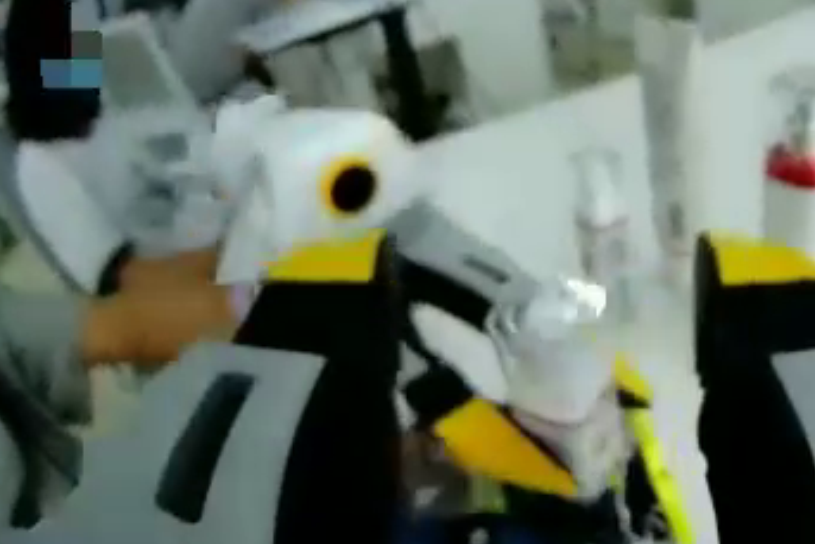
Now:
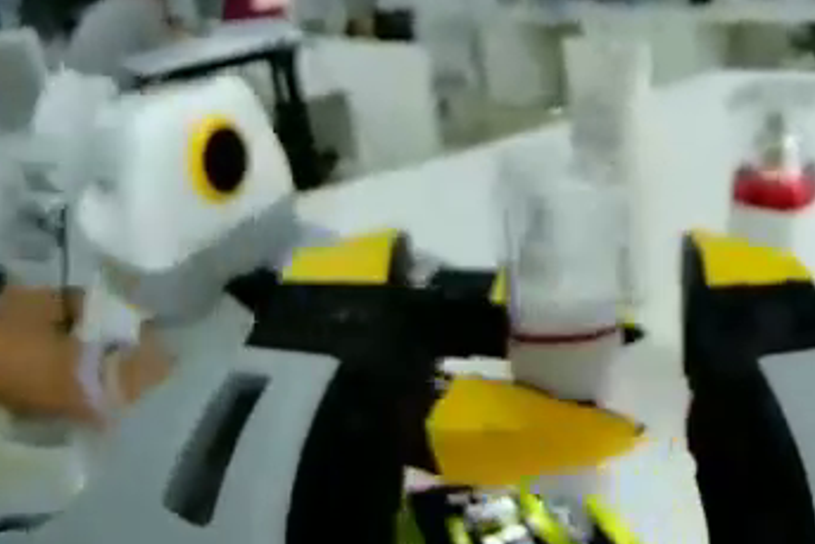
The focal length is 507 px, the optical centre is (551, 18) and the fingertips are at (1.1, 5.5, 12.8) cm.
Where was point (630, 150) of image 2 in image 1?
[684, 113]
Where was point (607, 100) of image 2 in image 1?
[663, 70]
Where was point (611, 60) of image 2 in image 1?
[669, 35]
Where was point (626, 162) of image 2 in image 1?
[679, 125]
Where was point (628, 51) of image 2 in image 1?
[683, 27]
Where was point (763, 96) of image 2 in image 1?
[793, 82]
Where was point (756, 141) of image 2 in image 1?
[788, 122]
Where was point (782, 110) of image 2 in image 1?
[809, 98]
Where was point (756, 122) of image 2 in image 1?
[787, 105]
